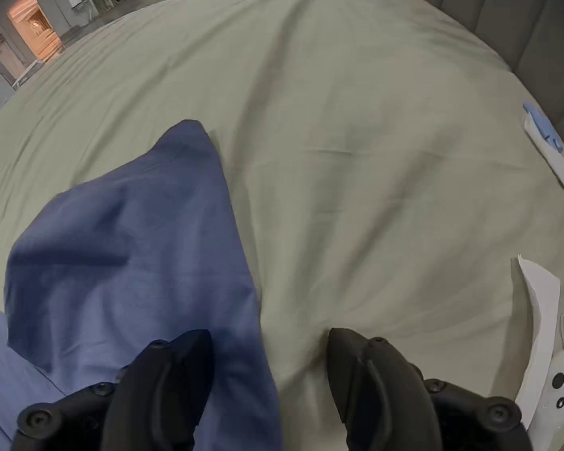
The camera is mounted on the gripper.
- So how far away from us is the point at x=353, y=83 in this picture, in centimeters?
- Around 14.3 centimeters.
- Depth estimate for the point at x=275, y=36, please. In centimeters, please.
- I'd estimate 17.5 centimeters.
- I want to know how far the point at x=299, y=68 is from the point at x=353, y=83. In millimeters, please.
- That's roughly 43 millimeters.
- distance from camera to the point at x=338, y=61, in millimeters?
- Roughly 155 millimeters.
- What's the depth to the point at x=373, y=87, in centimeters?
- Approximately 14.2 centimeters.
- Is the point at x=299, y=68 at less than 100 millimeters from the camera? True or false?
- false
